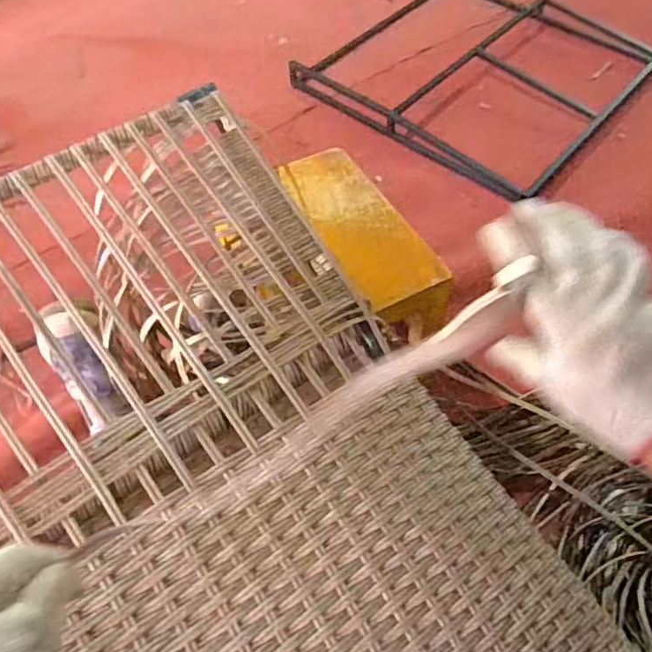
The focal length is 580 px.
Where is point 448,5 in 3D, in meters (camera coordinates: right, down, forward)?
(0.319, -0.817, 1.501)

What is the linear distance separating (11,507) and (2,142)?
102.1 cm

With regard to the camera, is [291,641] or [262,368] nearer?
[291,641]

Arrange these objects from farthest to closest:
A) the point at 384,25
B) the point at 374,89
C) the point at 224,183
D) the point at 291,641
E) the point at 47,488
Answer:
the point at 384,25 → the point at 374,89 → the point at 224,183 → the point at 47,488 → the point at 291,641

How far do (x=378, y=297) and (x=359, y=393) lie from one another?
0.189 m

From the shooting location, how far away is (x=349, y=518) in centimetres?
46.0

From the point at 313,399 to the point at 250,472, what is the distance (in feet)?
0.265

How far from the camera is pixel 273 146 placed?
1.250m

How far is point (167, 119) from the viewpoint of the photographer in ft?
1.917

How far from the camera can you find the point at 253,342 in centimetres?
50.9

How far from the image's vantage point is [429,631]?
1.403 ft

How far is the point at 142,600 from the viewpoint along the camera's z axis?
0.429 m

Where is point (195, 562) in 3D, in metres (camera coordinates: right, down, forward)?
(-0.097, 0.178, 0.440)

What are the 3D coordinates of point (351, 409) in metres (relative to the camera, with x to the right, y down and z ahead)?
(0.024, 0.073, 0.502)

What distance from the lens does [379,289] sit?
681 millimetres

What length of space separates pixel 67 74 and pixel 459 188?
0.997m

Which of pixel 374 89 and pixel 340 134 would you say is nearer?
pixel 340 134

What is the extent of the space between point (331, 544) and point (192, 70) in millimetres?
1341

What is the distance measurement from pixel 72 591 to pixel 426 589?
24.7cm

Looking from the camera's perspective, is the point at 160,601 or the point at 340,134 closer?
the point at 160,601

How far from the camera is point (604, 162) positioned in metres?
1.281

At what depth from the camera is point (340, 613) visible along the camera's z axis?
42.9cm

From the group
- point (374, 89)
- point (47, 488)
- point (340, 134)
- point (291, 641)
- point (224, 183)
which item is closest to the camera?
point (291, 641)
